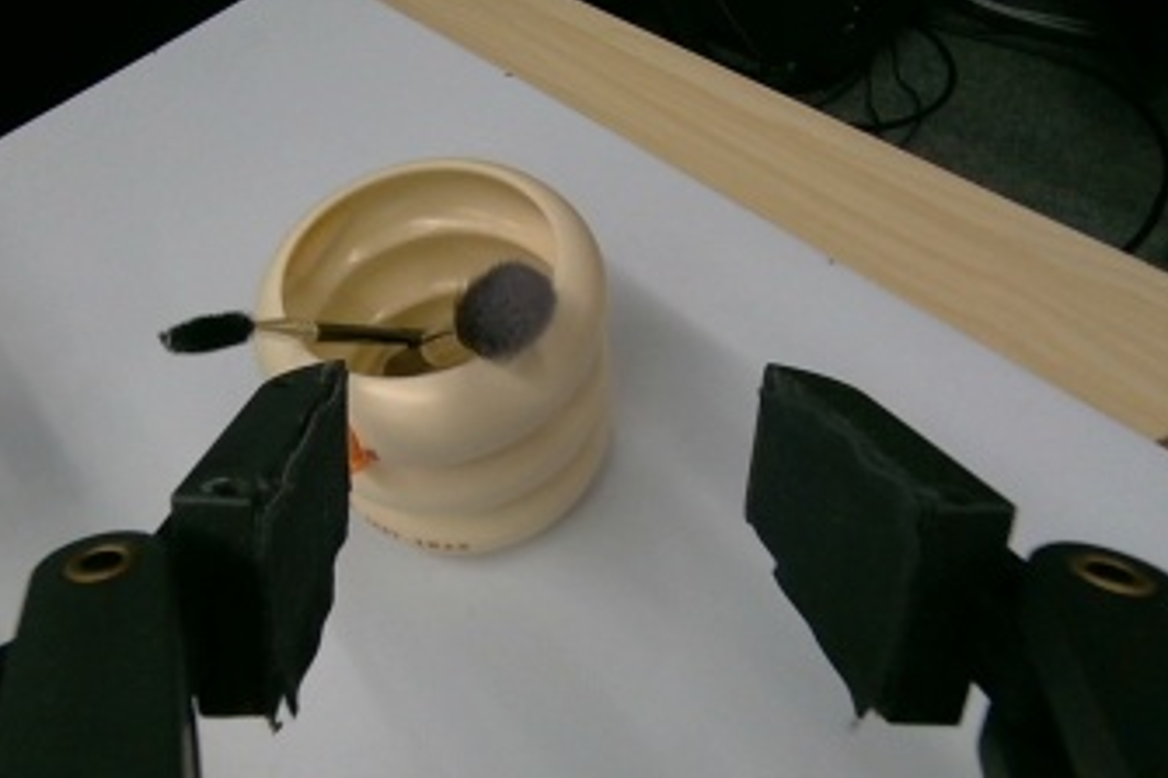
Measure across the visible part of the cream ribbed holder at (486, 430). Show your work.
True span ≈ 12.4 cm
Edges: (432, 162), (432, 549)
Apparent span = 549 − 162 = 387 px
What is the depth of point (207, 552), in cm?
6.8
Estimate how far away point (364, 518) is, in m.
0.280
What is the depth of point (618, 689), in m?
0.234
